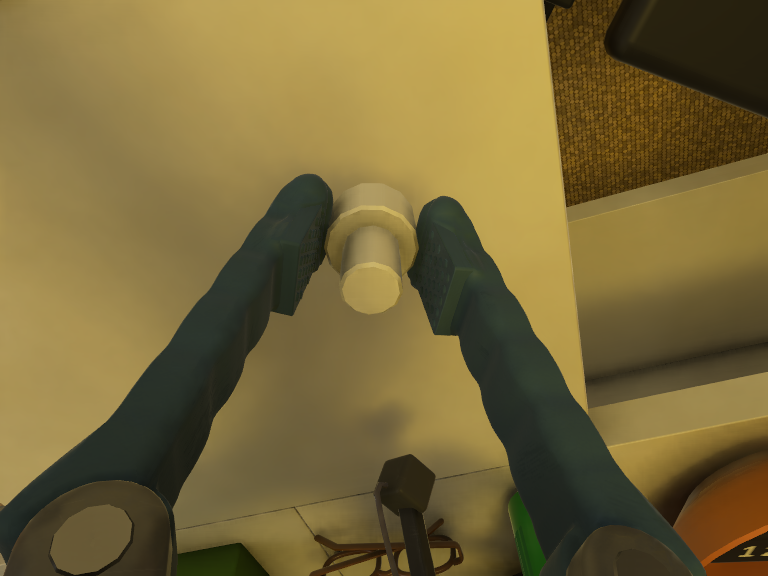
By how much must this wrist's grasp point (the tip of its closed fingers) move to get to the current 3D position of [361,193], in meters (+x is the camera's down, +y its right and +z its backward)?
(-0.010, -0.003, 0.012)

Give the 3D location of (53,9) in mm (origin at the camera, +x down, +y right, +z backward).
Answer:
(-118, -140, -214)

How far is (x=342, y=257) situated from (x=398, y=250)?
0.69 inches

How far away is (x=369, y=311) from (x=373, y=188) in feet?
0.144

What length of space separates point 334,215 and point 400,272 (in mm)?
33

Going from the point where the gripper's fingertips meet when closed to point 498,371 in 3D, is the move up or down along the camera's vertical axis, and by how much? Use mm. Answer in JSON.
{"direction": "down", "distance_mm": 40}

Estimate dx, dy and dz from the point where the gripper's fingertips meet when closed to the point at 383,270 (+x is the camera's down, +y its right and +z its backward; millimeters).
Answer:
(15, 4, 35)

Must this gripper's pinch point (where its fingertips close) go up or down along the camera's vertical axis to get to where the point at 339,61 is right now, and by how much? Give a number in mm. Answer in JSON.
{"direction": "up", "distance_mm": 82}

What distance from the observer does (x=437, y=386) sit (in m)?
0.344

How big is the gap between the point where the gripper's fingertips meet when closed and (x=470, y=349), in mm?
60

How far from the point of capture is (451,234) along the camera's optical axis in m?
0.156

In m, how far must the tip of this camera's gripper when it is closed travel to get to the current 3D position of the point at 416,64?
0.098

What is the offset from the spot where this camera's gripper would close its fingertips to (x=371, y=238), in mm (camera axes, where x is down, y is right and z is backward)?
(5, 1, 24)

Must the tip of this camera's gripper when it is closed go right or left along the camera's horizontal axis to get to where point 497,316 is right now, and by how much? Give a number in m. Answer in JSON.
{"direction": "right", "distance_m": 0.033}

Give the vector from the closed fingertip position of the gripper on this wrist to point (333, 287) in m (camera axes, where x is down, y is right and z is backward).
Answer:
(0.020, -0.025, -0.121)

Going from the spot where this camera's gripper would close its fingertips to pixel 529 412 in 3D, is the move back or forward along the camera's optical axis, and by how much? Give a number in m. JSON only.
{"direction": "back", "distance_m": 0.069}

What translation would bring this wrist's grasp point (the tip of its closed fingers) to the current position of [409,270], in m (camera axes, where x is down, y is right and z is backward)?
(0.014, 0.013, -0.001)

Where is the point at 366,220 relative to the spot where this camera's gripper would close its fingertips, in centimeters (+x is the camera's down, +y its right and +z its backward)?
(-0.1, -0.1, 1.7)

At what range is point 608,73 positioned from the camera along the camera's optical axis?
0.916 m

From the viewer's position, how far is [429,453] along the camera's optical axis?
385 millimetres
